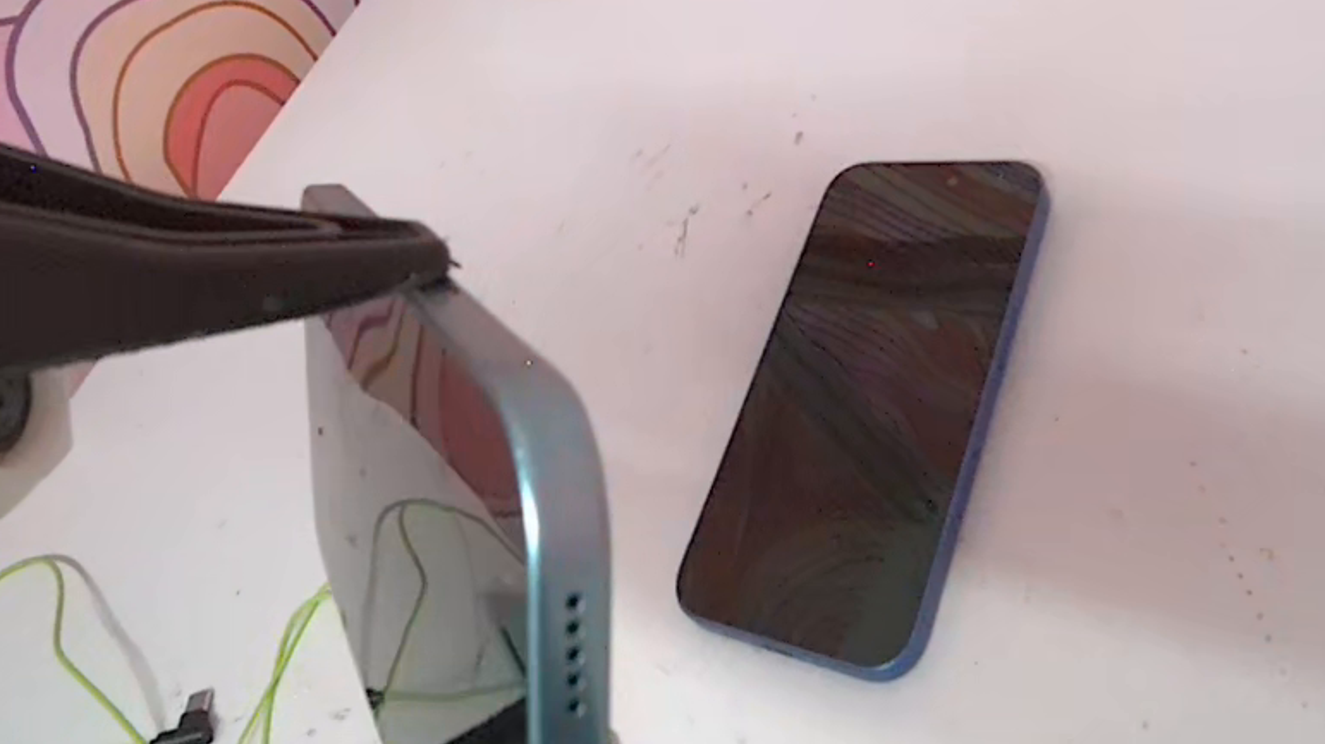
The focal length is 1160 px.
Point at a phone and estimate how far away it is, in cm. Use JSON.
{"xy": [820, 542], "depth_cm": 30.6}
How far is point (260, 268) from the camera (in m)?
0.13
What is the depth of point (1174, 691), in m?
0.25
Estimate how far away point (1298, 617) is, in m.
0.25
